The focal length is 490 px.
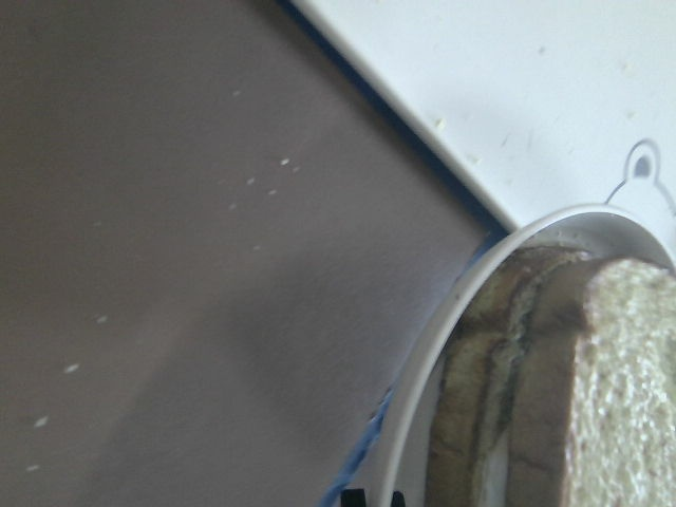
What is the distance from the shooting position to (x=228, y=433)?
0.199 meters

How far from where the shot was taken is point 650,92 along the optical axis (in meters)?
0.337

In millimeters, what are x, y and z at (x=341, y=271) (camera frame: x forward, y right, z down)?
(220, 1, 7)

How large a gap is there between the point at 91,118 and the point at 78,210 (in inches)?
1.19

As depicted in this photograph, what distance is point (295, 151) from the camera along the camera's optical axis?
0.654 ft

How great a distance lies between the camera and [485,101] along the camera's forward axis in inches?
9.92

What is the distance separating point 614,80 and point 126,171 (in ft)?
0.983

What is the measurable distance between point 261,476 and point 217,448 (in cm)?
2.7

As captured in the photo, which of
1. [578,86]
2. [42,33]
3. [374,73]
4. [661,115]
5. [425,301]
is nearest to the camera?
[42,33]

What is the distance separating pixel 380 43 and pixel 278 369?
5.75 inches

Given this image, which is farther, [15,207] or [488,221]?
[488,221]

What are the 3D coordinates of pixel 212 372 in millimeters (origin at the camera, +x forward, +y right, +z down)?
(193, -49, 45)

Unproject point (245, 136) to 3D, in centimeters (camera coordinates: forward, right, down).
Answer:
(18.8, -3.5, -4.6)

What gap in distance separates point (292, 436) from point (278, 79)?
0.150 meters

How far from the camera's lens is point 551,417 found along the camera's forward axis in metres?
0.146

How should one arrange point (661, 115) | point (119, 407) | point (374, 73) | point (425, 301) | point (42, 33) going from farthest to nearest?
point (661, 115), point (425, 301), point (374, 73), point (119, 407), point (42, 33)

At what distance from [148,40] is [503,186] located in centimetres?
18.8

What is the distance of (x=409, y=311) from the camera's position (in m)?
0.245

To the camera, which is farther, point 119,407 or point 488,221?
point 488,221

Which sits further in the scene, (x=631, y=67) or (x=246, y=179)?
(x=631, y=67)

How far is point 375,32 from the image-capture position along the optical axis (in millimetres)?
209

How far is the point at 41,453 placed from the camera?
0.533 ft

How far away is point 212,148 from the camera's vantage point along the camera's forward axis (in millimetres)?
182
